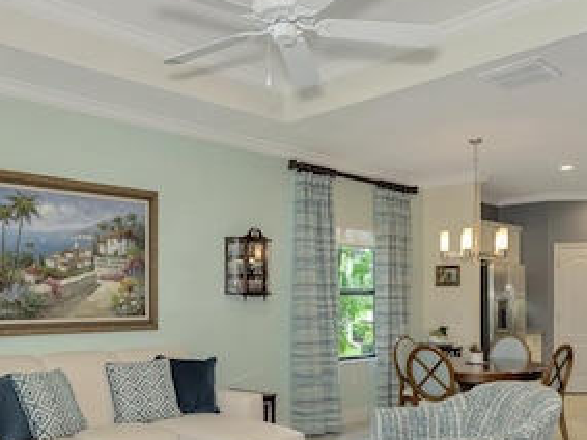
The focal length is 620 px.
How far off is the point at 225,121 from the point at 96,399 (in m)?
2.41

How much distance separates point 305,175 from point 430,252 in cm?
234

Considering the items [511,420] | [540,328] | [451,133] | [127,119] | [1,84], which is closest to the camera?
[511,420]

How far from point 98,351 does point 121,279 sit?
23.1 inches

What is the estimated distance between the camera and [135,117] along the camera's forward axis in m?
4.82

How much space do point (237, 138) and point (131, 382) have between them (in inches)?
94.4

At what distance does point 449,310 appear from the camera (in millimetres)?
7556

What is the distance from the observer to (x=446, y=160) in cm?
676

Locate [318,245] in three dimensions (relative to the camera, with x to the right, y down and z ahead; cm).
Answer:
(22, 27, 615)

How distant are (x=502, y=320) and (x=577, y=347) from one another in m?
1.63

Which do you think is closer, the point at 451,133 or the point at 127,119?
the point at 127,119

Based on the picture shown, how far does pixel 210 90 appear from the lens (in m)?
4.69

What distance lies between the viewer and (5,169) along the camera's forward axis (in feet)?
13.3

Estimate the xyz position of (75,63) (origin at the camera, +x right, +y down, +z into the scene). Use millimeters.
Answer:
(-1352, -952, 3855)

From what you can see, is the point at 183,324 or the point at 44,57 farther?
the point at 183,324

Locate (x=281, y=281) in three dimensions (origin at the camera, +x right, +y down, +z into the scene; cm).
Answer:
(-14, 60, 596)

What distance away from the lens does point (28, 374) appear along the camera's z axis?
364 cm

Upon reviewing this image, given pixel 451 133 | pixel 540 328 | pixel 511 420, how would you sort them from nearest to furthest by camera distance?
1. pixel 511 420
2. pixel 451 133
3. pixel 540 328

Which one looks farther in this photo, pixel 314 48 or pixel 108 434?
pixel 314 48

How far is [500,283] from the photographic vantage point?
820cm

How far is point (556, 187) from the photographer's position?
8721 mm

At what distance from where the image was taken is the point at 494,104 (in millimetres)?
4912

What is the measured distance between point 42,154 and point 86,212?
19.7 inches
